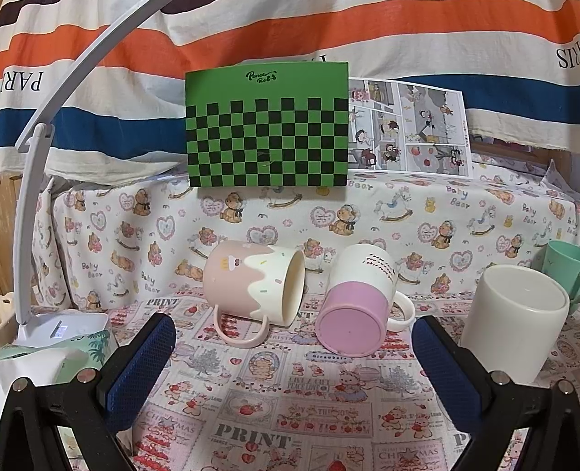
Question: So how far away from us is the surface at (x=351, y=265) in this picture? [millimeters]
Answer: The estimated depth of the surface at (x=351, y=265) from the camera is 273 millimeters.

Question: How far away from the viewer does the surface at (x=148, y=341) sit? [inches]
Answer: From the lens, the surface at (x=148, y=341) is about 3.2 inches away.

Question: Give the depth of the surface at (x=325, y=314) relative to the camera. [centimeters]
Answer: In camera coordinates, the surface at (x=325, y=314) has a depth of 23.2 centimeters.

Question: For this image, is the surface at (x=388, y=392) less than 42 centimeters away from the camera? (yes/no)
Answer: Yes.

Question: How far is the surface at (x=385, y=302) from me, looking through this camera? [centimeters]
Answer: The range from the camera to the surface at (x=385, y=302) is 24.0 centimeters.

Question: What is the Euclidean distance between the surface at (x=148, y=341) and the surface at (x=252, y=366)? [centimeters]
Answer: A straight line from the surface at (x=148, y=341) to the surface at (x=252, y=366) would be 17.2 centimeters long.

